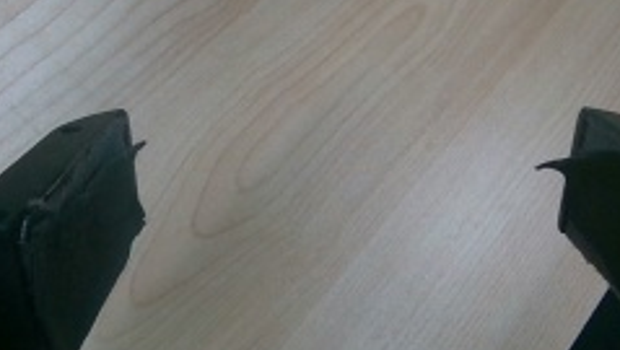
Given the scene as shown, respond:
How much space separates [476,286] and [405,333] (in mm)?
32

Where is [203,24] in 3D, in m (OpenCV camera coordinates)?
(-0.040, -0.056, 0.208)

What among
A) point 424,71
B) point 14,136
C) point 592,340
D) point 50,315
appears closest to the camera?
point 50,315

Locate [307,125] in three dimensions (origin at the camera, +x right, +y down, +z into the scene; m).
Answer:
(-0.001, -0.018, 0.208)

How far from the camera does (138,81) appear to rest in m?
0.200

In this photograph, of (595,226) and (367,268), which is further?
(367,268)

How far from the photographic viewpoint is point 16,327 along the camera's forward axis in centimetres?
7.2

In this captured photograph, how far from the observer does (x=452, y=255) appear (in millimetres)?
210

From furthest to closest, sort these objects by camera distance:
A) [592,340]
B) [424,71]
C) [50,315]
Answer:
[592,340]
[424,71]
[50,315]

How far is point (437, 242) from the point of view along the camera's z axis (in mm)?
210

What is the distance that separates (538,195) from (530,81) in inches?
1.85

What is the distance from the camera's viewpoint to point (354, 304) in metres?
0.201

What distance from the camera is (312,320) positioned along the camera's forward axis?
0.647 ft

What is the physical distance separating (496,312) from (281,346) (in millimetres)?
80

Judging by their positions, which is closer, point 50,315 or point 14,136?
point 50,315

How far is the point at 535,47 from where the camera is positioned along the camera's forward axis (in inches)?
9.09

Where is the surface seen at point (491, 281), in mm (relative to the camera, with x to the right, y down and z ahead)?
(68, 39, 211)

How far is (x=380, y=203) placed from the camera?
0.683ft

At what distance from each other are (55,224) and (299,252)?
0.131 meters

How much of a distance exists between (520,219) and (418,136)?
0.051m

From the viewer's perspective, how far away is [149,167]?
196 millimetres

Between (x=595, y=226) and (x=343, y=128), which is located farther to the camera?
(x=343, y=128)
